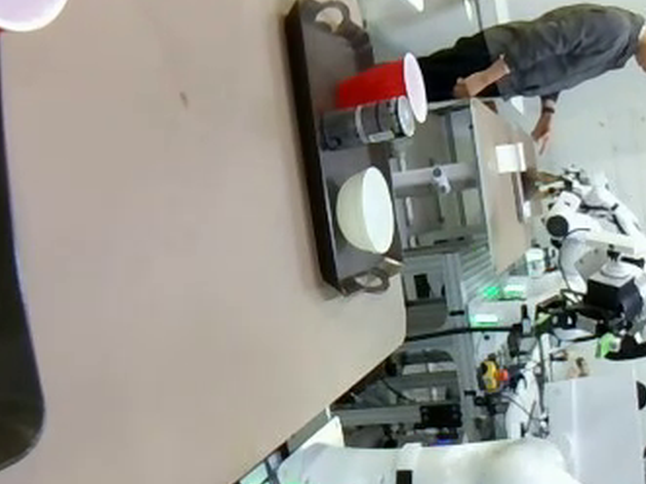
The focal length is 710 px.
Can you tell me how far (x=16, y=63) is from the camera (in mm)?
457

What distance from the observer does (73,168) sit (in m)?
0.509

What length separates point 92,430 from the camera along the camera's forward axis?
1.642 ft

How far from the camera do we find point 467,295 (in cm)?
240.7
